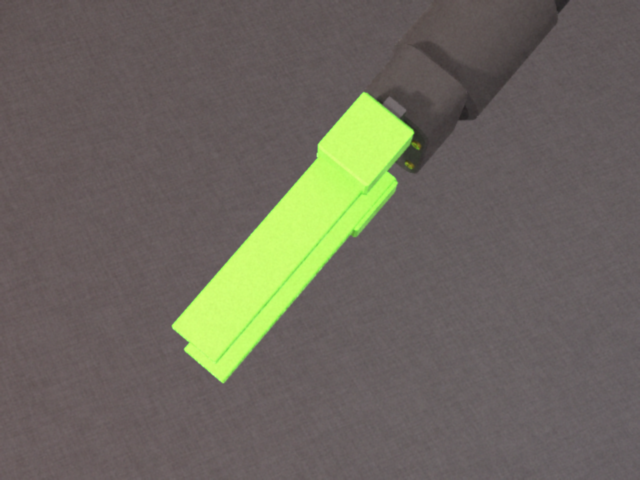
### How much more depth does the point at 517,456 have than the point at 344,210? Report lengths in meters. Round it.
0.33

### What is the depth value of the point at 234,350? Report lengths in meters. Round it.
0.64

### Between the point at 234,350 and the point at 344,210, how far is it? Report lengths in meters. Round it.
0.10

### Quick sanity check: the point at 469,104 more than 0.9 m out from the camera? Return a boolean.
False

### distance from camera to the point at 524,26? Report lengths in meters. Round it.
0.63

